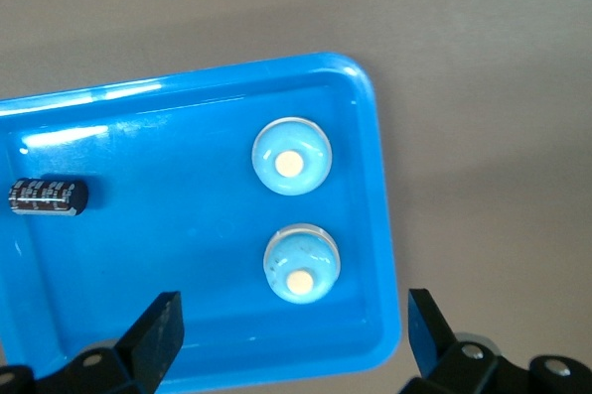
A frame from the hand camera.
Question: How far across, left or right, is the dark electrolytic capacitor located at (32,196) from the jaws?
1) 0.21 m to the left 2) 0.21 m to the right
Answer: 1)

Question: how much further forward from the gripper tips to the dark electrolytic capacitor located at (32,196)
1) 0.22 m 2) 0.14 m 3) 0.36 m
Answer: 2)

